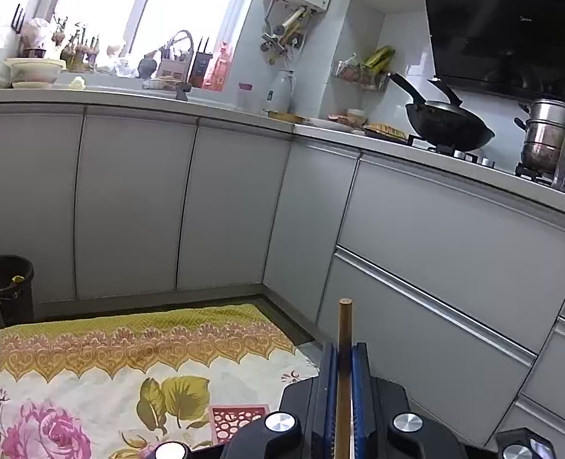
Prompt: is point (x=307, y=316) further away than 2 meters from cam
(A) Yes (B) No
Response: B

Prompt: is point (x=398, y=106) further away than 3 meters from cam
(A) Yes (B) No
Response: B

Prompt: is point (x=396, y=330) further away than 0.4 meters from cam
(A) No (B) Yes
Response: B

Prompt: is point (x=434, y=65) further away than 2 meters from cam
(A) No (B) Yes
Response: A

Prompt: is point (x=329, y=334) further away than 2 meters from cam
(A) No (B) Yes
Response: A

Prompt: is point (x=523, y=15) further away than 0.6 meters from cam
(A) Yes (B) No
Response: A

